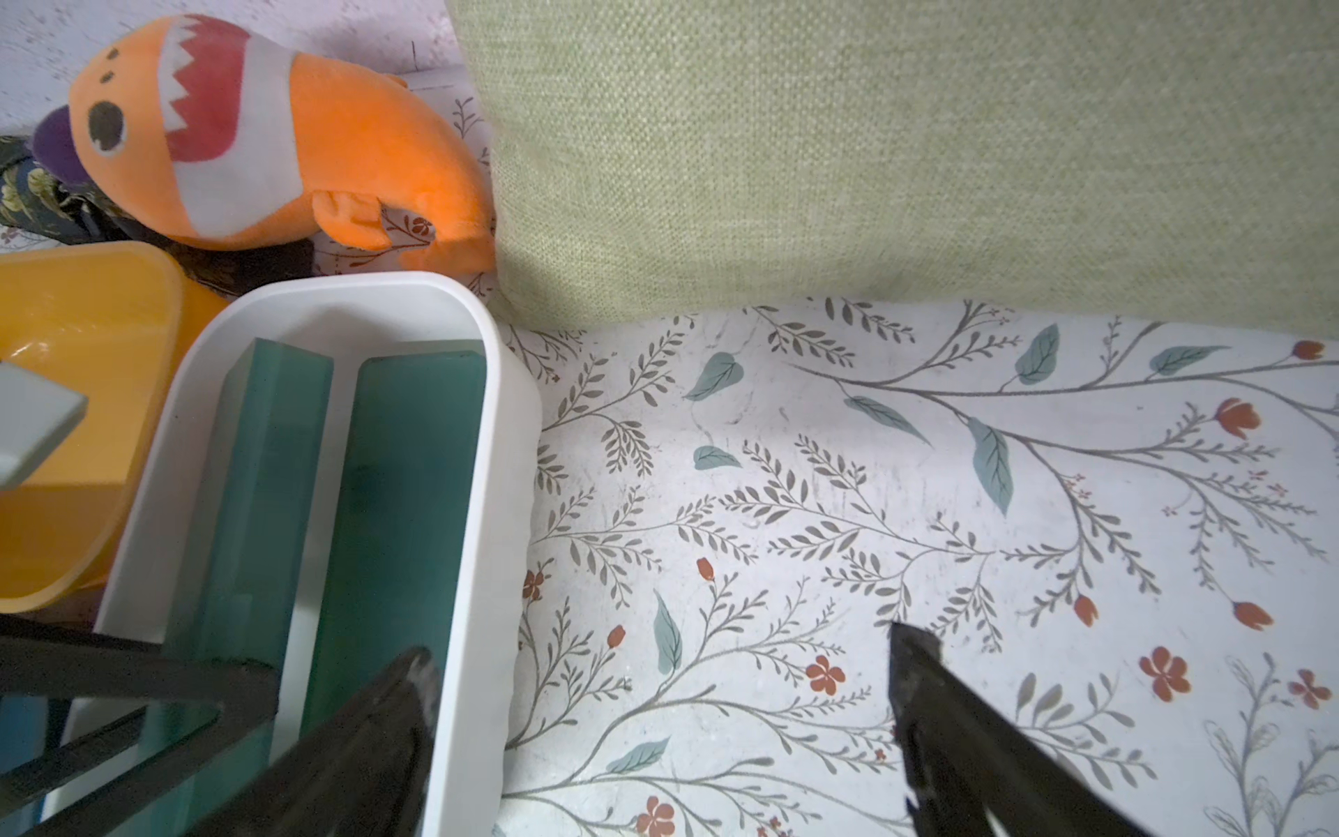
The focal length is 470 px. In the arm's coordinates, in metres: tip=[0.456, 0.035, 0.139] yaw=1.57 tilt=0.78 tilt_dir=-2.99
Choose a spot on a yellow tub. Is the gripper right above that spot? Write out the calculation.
Yellow tub: at (127, 329)
Spot straight below the gripper: (708, 616)
Error right in the image ≈ -0.365 m
Error up in the image ≈ 0.153 m
Image right, in the arm's axes = (cos(yaw), sin(yaw)) = (cos(1.57), sin(1.57)) = (0.001, 1.000)
Image up, in the arm's axes = (-sin(yaw), cos(yaw)) = (-1.000, 0.001)
Move = error right · image right + error up · image up = -0.365 · (0.001, 1.000) + 0.153 · (-1.000, 0.001) = (-0.153, -0.365) m
Goal = tip + move = (0.456, 0.035) + (-0.153, -0.365) = (0.303, -0.330) m
Length of the move = √((-0.153)² + (-0.365)²) = 0.396 m
Lined up (within 0.02 m)? 0.396 ≥ 0.02, so no
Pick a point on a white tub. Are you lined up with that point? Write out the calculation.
White tub: at (369, 315)
Spot straight below the gripper: (708, 616)
Error right in the image ≈ -0.150 m
Error up in the image ≈ 0.123 m
Image right, in the arm's axes = (cos(yaw), sin(yaw)) = (cos(1.57), sin(1.57)) = (0.001, 1.000)
Image up, in the arm's axes = (-sin(yaw), cos(yaw)) = (-1.000, 0.001)
Move = error right · image right + error up · image up = -0.150 · (0.001, 1.000) + 0.123 · (-1.000, 0.001) = (-0.123, -0.150) m
Goal = tip + move = (0.456, 0.035) + (-0.123, -0.150) = (0.333, -0.115) m
Length of the move = √((-0.123)² + (-0.150)²) = 0.194 m
Lined up (within 0.02 m)? 0.194 ≥ 0.02, so no
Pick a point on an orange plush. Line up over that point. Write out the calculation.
Orange plush: at (244, 141)
Spot straight below the gripper: (708, 616)
Error right in the image ≈ -0.220 m
Error up in the image ≈ 0.207 m
Image right, in the arm's axes = (cos(yaw), sin(yaw)) = (cos(1.57), sin(1.57)) = (0.001, 1.000)
Image up, in the arm's axes = (-sin(yaw), cos(yaw)) = (-1.000, 0.001)
Move = error right · image right + error up · image up = -0.220 · (0.001, 1.000) + 0.207 · (-1.000, 0.001) = (-0.207, -0.220) m
Goal = tip + move = (0.456, 0.035) + (-0.207, -0.220) = (0.249, -0.185) m
Length of the move = √((-0.207)² + (-0.220)²) = 0.302 m
Already lined up (within 0.02 m)? 0.302 ≥ 0.02, so no
